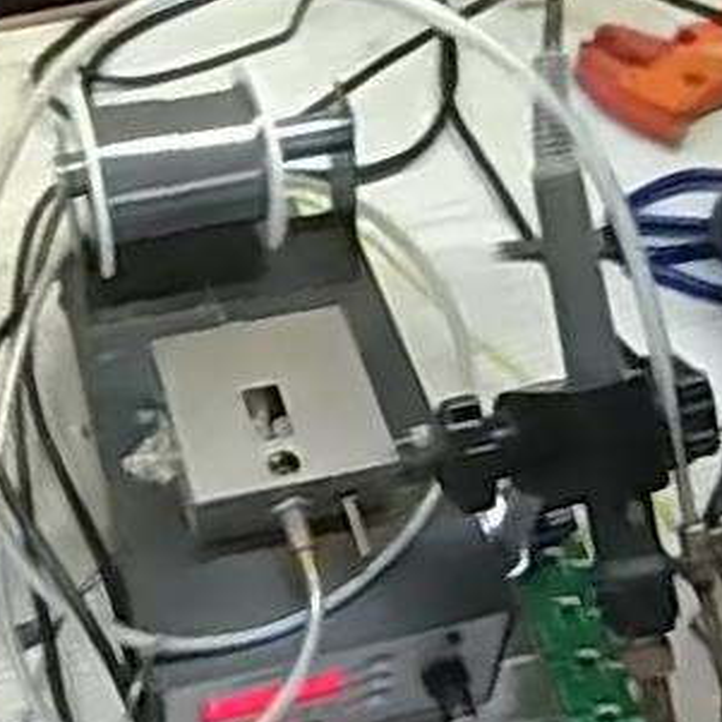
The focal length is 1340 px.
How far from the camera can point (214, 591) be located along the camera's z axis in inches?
16.26

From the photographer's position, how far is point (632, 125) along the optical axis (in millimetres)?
631

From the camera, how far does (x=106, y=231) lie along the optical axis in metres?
0.43

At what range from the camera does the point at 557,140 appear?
13.37 inches

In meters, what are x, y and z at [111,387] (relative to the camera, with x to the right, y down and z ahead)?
(-0.083, 0.009, 0.441)

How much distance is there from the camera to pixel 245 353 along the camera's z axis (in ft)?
1.39

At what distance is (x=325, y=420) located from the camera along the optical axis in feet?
1.35

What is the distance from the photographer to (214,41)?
65.0 cm

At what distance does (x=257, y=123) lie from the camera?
0.44 metres

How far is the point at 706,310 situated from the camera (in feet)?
1.92
